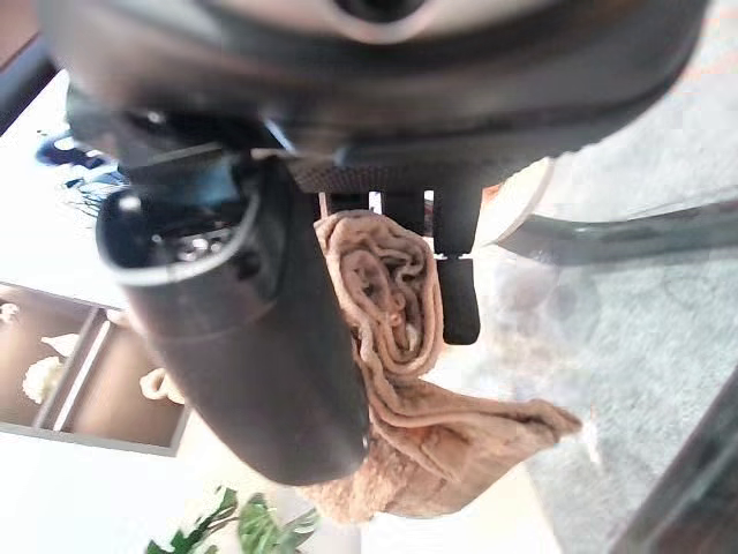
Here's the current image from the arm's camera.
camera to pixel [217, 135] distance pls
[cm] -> 5.5 centimeters
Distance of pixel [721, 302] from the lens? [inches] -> 19.2 inches
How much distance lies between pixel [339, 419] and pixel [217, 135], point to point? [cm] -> 6.1 centimeters
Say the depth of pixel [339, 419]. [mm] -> 78 millimeters
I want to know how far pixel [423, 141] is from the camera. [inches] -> 2.3 inches
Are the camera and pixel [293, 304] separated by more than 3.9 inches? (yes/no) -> No
